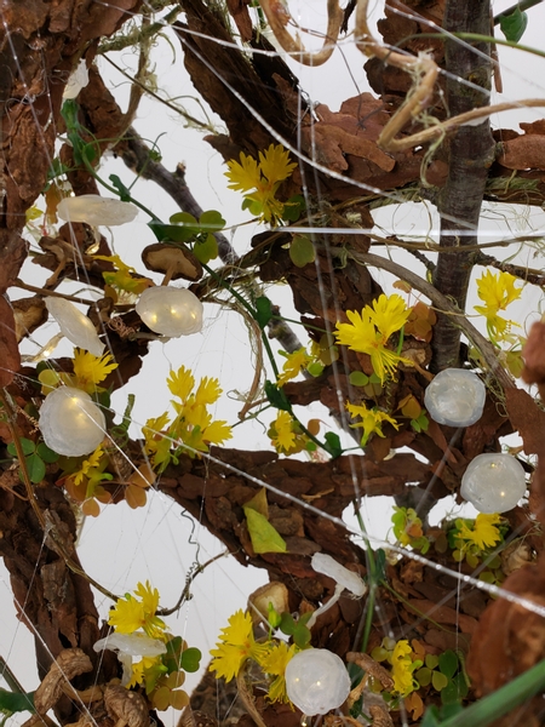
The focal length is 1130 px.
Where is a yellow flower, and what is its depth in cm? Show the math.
Position in the image: (376, 332)
Endpoints: (380, 381), (382, 295)
Apparent span = sqrt((382 - 380)**2 + (381 - 295)**2) = 86 px
Actual span ~ 2.9 cm
Depth = focal length * actual span / apparent span = 1130 * 2.9 / 86 = 38.1 cm
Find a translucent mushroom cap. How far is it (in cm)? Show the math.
Position in the image: (96, 210)
Endpoints: (57, 207), (137, 213)
Apparent span = sqrt((137 - 57)**2 + (213 - 207)**2) = 80 px
Actual span ~ 2.7 cm
Depth = focal length * actual span / apparent span = 1130 * 2.7 / 80 = 38.1 cm
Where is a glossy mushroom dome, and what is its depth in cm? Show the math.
Position in the image: (72, 422)
Endpoints: (53, 390), (89, 453)
Apparent span = sqrt((89 - 53)**2 + (453 - 390)**2) = 73 px
Actual span ~ 2.4 cm
Depth = focal length * actual span / apparent span = 1130 * 2.4 / 73 = 37.2 cm
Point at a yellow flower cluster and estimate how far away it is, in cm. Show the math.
Position in the image: (147, 630)
Endpoints: (133, 591), (175, 708)
Apparent span = sqrt((175 - 133)**2 + (708 - 591)**2) = 124 px
Actual span ~ 4.3 cm
Depth = focal length * actual span / apparent span = 1130 * 4.3 / 124 = 39.2 cm
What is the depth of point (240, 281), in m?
0.411
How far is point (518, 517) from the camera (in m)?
0.407
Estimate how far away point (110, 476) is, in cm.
40.1
